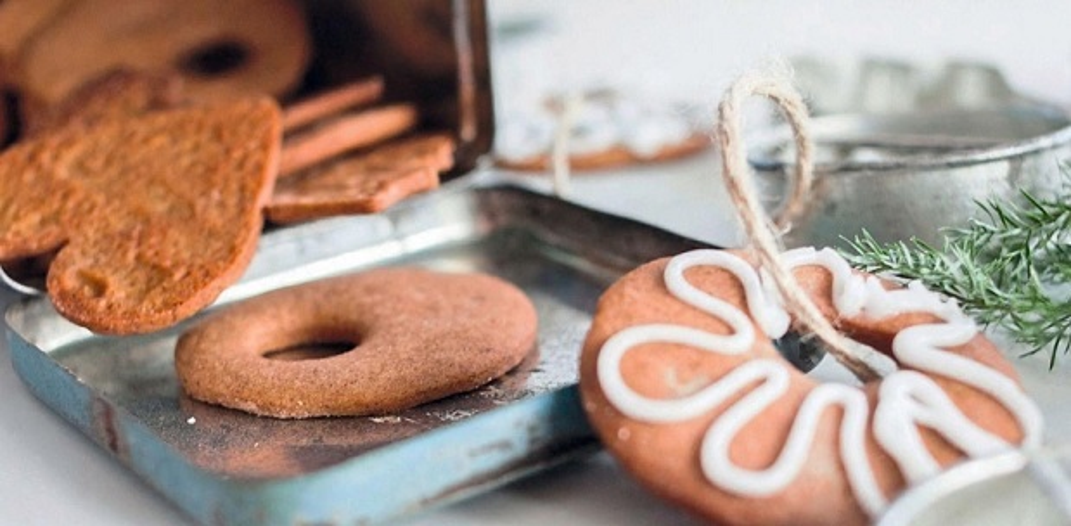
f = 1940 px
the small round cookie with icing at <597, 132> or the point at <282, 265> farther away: The small round cookie with icing at <597, 132>.
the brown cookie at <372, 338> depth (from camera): 37.0 centimetres.
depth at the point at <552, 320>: 39.5 centimetres.
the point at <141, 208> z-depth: 40.0 centimetres.
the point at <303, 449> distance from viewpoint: 33.6 centimetres.
